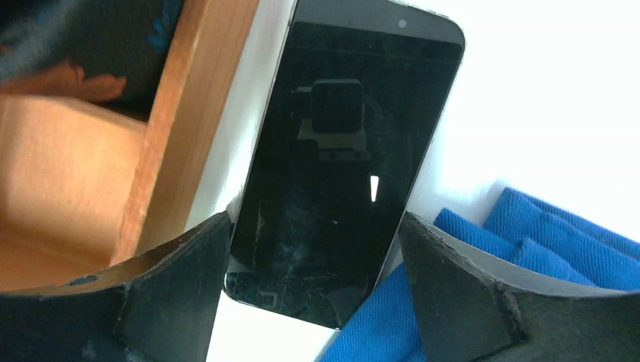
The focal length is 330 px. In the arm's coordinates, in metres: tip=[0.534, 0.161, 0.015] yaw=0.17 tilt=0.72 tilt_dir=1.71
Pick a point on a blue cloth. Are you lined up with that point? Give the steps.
Blue cloth: at (534, 235)
Where the gripper would land if it went straight down: (315, 218)
Offset right in the image ≈ 0.094 m
Offset up in the image ≈ -0.005 m
Image right, in the arm's axes = (cos(yaw), sin(yaw)) = (cos(0.17), sin(0.17)) = (0.986, 0.169)
Image up, in the arm's axes = (-sin(yaw), cos(yaw)) = (-0.169, 0.986)
Move = offset right * image right + offset up * image up = 0.094 * (0.986, 0.169) + (-0.005) * (-0.169, 0.986) = (0.094, 0.011) m
Target = tip + move = (0.534, 0.161) + (0.094, 0.011) = (0.628, 0.172) m
Distance to move = sqrt(0.094^2 + 0.011^2) = 0.095 m
Lined up (within 0.02 m)? 0.095 >= 0.02, so no
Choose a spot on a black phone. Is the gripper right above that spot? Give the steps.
Black phone: at (372, 53)
Where the gripper would land if it went straight down: (315, 218)
Offset right in the image ≈ 0.021 m
Offset up in the image ≈ 0.069 m
Image right, in the arm's axes = (cos(yaw), sin(yaw)) = (cos(0.17), sin(0.17)) = (0.986, 0.169)
Image up, in the arm's axes = (-sin(yaw), cos(yaw)) = (-0.169, 0.986)
Move = offset right * image right + offset up * image up = 0.021 * (0.986, 0.169) + 0.069 * (-0.169, 0.986) = (0.009, 0.072) m
Target = tip + move = (0.534, 0.161) + (0.009, 0.072) = (0.543, 0.233) m
Distance to move = sqrt(0.009^2 + 0.072^2) = 0.073 m
Lined up (within 0.02 m)? 0.073 >= 0.02, so no
